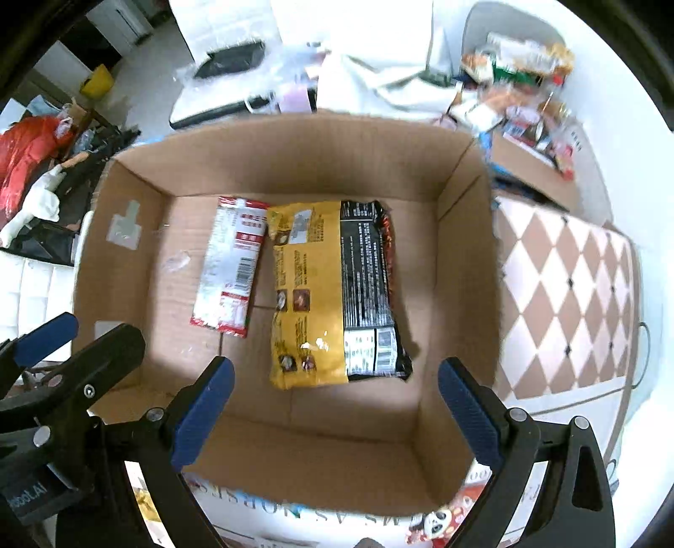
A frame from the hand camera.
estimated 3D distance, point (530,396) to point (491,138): 62.2 centimeters.
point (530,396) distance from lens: 22.6 centimeters.
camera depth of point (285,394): 24.1 centimeters.
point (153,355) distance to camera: 24.4 centimeters.
